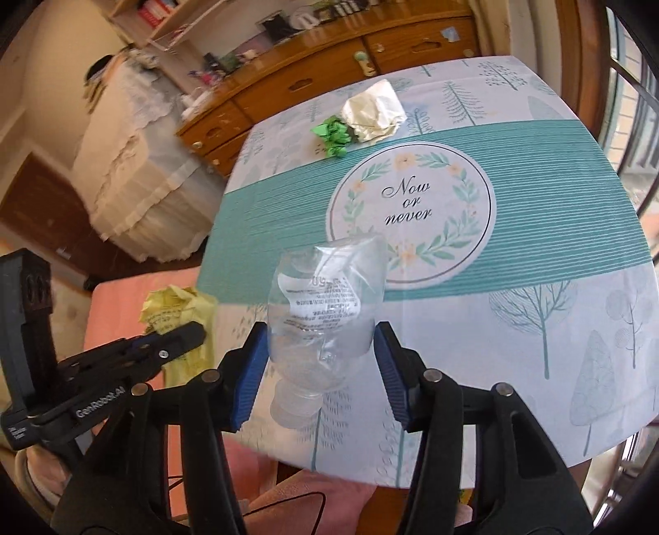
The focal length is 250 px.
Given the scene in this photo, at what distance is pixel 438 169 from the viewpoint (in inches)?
10.87

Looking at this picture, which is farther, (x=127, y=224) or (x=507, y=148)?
(x=127, y=224)

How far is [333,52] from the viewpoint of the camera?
57.9cm

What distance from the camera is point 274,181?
1.396 ft

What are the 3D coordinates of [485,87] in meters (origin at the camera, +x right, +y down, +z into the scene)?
(0.279, -0.292, 0.292)

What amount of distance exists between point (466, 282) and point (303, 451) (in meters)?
0.235

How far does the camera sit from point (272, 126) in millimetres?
544

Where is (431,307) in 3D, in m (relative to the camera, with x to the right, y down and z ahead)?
(0.101, 0.045, 0.218)

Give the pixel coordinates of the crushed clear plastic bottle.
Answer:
[325, 313]

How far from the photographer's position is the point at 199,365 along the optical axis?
14.9cm

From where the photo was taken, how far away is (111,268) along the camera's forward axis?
2488mm

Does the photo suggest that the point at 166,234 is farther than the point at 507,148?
Yes

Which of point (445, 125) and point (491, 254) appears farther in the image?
point (445, 125)

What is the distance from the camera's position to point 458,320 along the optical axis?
20.0 cm

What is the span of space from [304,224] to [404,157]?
0.164m

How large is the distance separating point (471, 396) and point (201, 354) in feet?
0.531

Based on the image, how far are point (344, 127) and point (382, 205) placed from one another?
0.145 metres

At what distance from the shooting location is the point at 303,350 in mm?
108
